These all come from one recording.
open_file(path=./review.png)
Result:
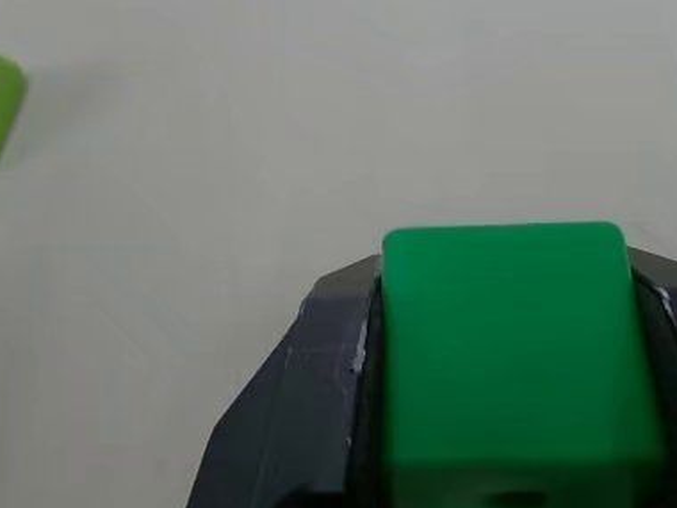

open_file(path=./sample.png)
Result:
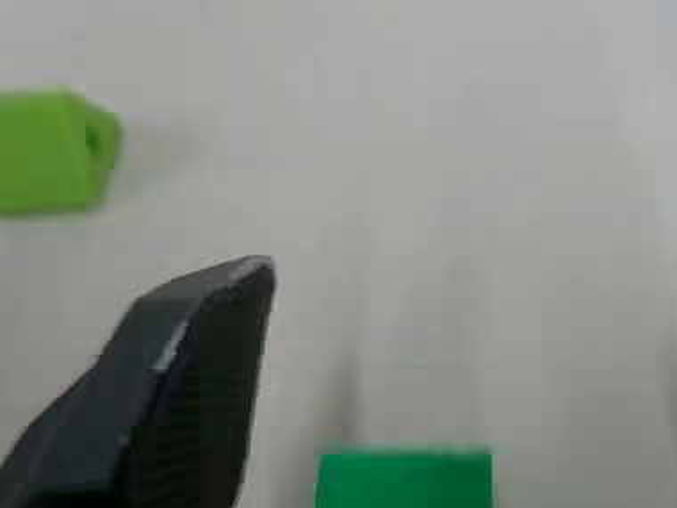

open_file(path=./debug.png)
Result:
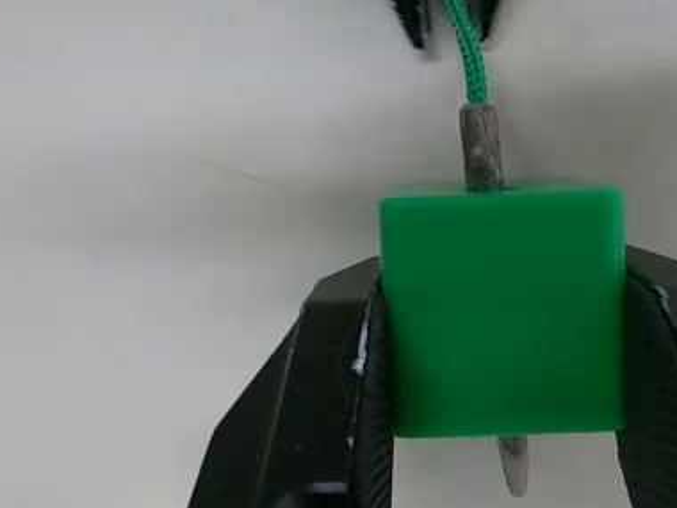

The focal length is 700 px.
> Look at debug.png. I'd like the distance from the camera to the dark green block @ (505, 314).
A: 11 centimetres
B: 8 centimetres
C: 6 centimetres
B
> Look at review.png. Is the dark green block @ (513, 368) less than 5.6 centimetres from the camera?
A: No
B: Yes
A
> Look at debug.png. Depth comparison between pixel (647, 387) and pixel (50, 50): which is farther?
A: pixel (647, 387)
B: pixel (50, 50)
B
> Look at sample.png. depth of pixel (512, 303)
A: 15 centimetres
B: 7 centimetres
A
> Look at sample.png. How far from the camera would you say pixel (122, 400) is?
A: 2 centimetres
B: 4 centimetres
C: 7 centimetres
C
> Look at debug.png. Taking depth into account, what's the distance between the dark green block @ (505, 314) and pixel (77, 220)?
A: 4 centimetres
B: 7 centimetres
B
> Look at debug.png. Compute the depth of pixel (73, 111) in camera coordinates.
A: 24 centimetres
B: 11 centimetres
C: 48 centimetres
B
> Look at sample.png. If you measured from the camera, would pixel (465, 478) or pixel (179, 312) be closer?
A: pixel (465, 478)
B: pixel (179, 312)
B
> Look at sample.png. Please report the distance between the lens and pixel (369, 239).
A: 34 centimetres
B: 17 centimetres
B
